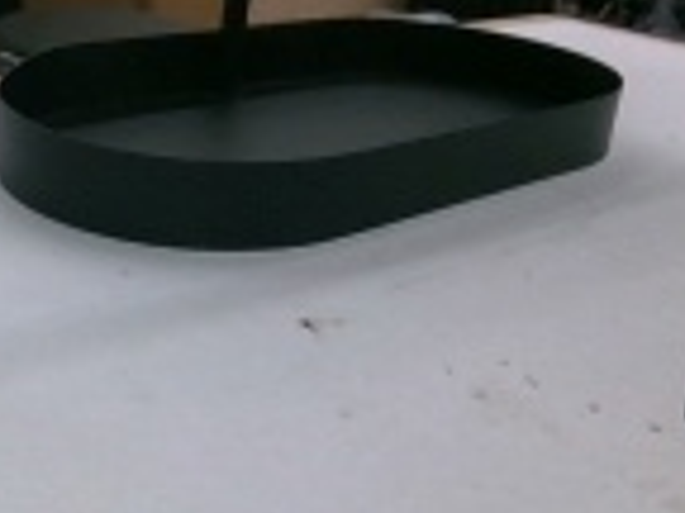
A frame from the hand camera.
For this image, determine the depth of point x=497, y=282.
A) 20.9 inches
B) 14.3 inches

B)

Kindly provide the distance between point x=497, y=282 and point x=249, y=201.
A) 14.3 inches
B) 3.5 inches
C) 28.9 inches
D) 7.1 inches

B)

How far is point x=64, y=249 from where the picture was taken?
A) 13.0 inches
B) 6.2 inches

A)

